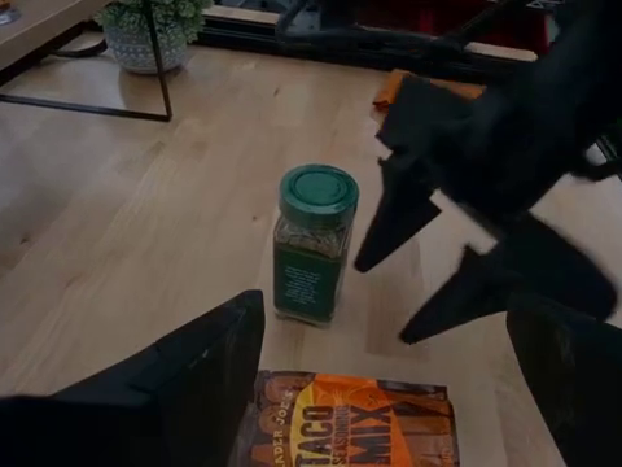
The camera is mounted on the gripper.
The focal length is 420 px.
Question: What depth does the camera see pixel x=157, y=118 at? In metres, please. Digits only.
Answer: 0.477

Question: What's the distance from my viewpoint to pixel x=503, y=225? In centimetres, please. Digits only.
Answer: 21.7

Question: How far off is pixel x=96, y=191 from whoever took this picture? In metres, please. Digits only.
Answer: 0.386

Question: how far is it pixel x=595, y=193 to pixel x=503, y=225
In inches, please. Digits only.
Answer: 11.9

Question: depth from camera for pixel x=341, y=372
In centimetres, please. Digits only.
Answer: 27.2

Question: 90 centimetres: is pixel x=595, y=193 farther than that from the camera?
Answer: No

